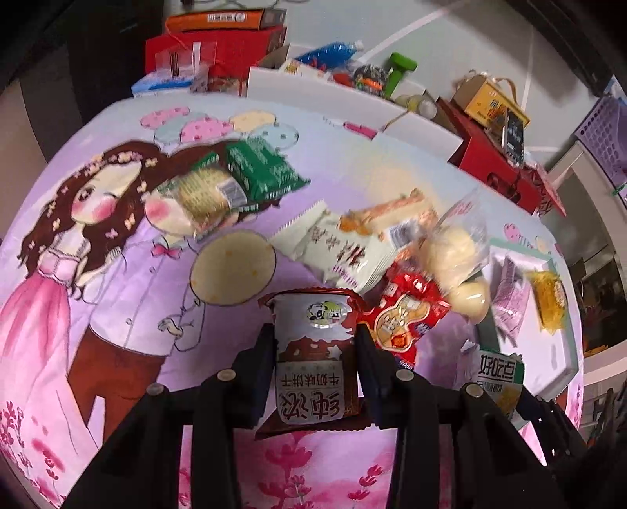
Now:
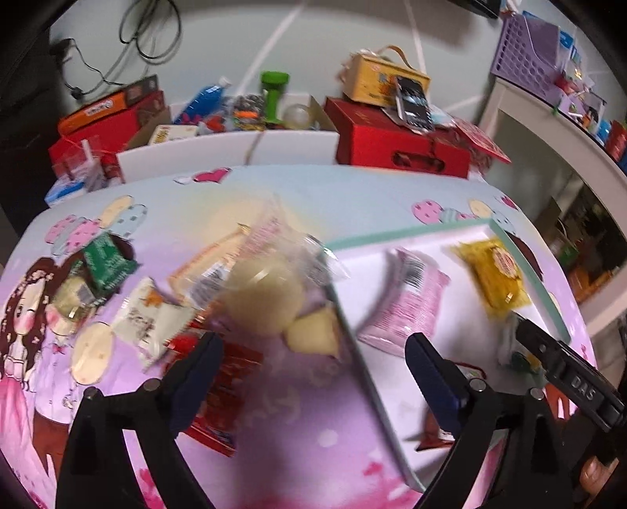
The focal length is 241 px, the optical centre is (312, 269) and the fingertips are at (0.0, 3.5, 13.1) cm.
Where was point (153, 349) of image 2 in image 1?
[359, 277]
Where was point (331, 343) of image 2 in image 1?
[482, 308]
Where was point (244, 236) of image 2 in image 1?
[428, 202]
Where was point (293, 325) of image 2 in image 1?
[458, 287]
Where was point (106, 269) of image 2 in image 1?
[272, 175]
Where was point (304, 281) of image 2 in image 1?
[483, 258]
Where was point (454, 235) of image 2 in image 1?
[530, 260]
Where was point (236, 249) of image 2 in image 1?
[427, 212]
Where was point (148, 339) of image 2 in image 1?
[356, 265]
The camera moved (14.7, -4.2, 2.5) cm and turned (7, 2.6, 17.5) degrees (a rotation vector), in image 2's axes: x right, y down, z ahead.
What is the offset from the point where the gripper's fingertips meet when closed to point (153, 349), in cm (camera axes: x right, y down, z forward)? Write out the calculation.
Same point in image 1: (359, 277)
Lens distortion: too large to triangulate
Depth by eye ≈ 13.9 cm
Right of the camera ≈ -11.5 cm
Down from the camera ≈ 5.8 cm
Offset = (right, down, depth) - fingertips = (-11.5, 5.8, 13.9) - (0.0, 3.5, 13.1) = (-11.5, 2.3, 0.8) cm
Between the fingers? no
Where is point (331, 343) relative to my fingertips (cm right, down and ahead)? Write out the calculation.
Same point in image 1: (482, 308)
Lens distortion: too large to triangulate
Depth by eye ≈ 16.8 cm
Right of the camera ≈ 1.4 cm
Down from the camera ≈ 5.3 cm
Offset = (right, down, depth) - fingertips = (1.4, 5.3, 16.8) - (0.0, 3.5, 13.1) = (1.4, 1.8, 3.7) cm
Between the fingers? no
